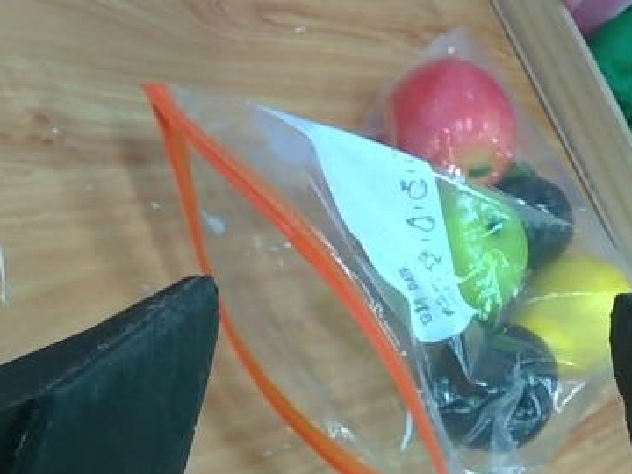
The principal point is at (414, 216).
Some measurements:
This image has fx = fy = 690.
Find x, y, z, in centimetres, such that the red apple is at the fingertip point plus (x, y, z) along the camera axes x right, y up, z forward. 1.9, 7.6, 22.9
